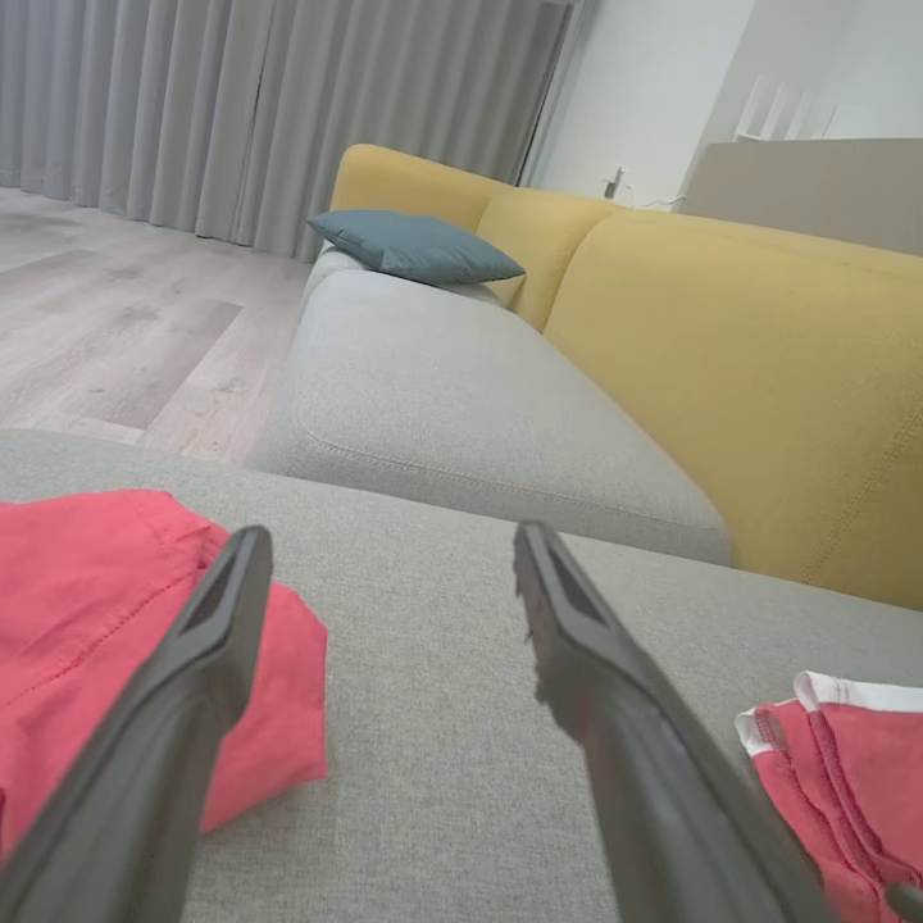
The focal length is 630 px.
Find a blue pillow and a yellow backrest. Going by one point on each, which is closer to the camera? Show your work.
Blue pillow: pixel (415, 248), depth ≈ 165.3 cm
Yellow backrest: pixel (887, 399), depth ≈ 63.0 cm
Depths: 63.0 < 165.3
Answer: yellow backrest
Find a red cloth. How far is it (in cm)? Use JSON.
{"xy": [39, 591], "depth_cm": 23.2}
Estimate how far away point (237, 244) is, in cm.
354.4
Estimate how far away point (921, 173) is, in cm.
98.9
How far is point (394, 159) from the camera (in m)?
2.698
